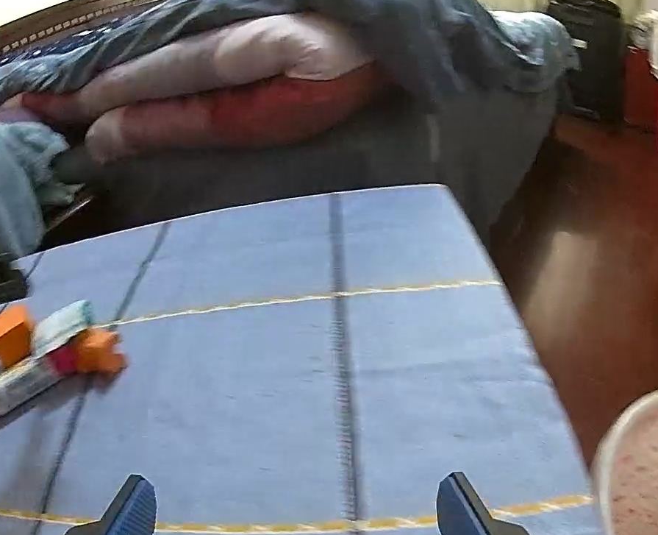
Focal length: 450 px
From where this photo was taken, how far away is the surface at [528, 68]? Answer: 94.9 cm.
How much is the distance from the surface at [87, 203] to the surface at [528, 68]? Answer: 102.1 cm.
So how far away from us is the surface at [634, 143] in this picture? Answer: 193.0 cm.
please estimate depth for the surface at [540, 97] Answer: 124.2 cm.
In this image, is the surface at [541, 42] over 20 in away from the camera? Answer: Yes.
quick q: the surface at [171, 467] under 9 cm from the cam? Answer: No.
